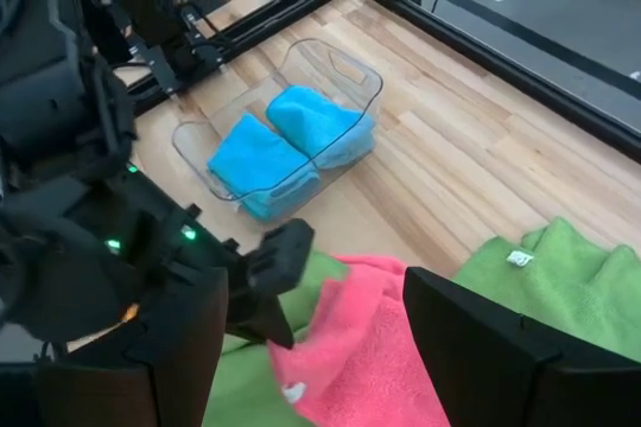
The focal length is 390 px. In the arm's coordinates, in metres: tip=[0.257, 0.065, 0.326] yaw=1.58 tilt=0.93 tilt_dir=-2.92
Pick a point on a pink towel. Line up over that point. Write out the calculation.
Pink towel: pixel (353, 375)
Spot straight below the gripper: (384, 397)
Offset right in the picture ≈ -0.028 m
Offset up in the picture ≈ 0.020 m
Picture right, in the arm's axes = (cos(yaw), sin(yaw)) = (cos(1.58), sin(1.58)) = (-0.009, 1.000)
Picture up, in the arm's axes = (-sin(yaw), cos(yaw)) = (-1.000, -0.009)
Move = offset right * picture right + offset up * picture up = -0.028 * (-0.009, 1.000) + 0.020 * (-1.000, -0.009) = (-0.020, -0.028) m
Target = tip + move = (0.257, 0.065) + (-0.020, -0.028) = (0.237, 0.037) m
Length of the move = sqrt((-0.020)^2 + (-0.028)^2) = 0.034 m
Already lined up (within 0.02 m)? 0.034 >= 0.02, so no
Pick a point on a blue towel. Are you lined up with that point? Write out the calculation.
Blue towel: pixel (324, 128)
Spot straight below the gripper: (384, 397)
Offset right in the picture ≈ -0.035 m
Offset up in the picture ≈ 0.328 m
Picture right, in the arm's axes = (cos(yaw), sin(yaw)) = (cos(1.58), sin(1.58)) = (-0.009, 1.000)
Picture up, in the arm's axes = (-sin(yaw), cos(yaw)) = (-1.000, -0.009)
Move = offset right * picture right + offset up * picture up = -0.035 * (-0.009, 1.000) + 0.328 * (-1.000, -0.009) = (-0.328, -0.038) m
Target = tip + move = (0.257, 0.065) + (-0.328, -0.038) = (-0.071, 0.027) m
Length of the move = sqrt((-0.328)^2 + (-0.038)^2) = 0.330 m
Lined up (within 0.02 m)? 0.330 >= 0.02, so no
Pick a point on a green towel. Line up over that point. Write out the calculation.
Green towel: pixel (585, 288)
Spot straight below the gripper: (384, 397)
Offset right in the picture ≈ 0.208 m
Offset up in the picture ≈ 0.092 m
Picture right, in the arm's axes = (cos(yaw), sin(yaw)) = (cos(1.58), sin(1.58)) = (-0.009, 1.000)
Picture up, in the arm's axes = (-sin(yaw), cos(yaw)) = (-1.000, -0.009)
Move = offset right * picture right + offset up * picture up = 0.208 * (-0.009, 1.000) + 0.092 * (-1.000, -0.009) = (-0.094, 0.207) m
Target = tip + move = (0.257, 0.065) + (-0.094, 0.207) = (0.163, 0.272) m
Length of the move = sqrt((-0.094)^2 + 0.207^2) = 0.227 m
Already lined up (within 0.02 m)? 0.227 >= 0.02, so no
